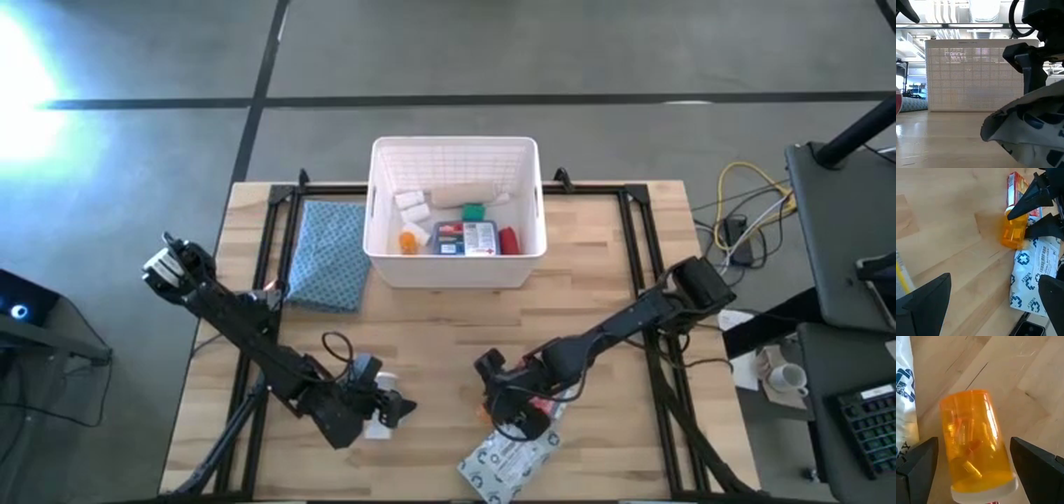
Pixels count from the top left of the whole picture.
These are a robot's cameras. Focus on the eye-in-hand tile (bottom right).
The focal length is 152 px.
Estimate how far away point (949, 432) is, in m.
0.095
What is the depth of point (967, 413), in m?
0.093
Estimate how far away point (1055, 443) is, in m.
0.137
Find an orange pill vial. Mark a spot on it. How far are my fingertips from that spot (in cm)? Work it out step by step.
Where the fingertips would meet: pixel (979, 446), depth ≈ 10.9 cm
Orange pill vial: pixel (976, 443), depth ≈ 9.1 cm
Ahead = object depth − fingertip depth = 9.1 − 10.9 = -1.8 cm
Right of the fingertips ≈ -0.3 cm
Down from the fingertips ≈ -0.5 cm
Total distance = √(ahead² + right² + down²) = √((-1.8)² + (-0.3)² + (-0.5)²) = 1.9 cm
